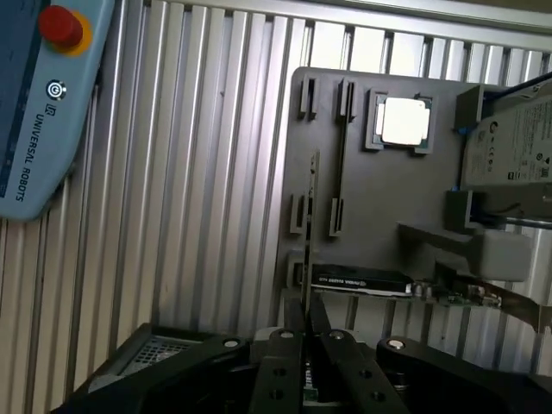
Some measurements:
Camera distance of pixel (474, 219) (millimeters)? Just the number. 302
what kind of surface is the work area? It's a ribbed, silver metal tabletop.
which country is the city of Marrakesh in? Marrakesh is in Morocco.
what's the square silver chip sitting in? a holder on the grey fixture
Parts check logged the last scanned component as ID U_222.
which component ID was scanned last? U_222
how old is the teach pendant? can't tell from the photo
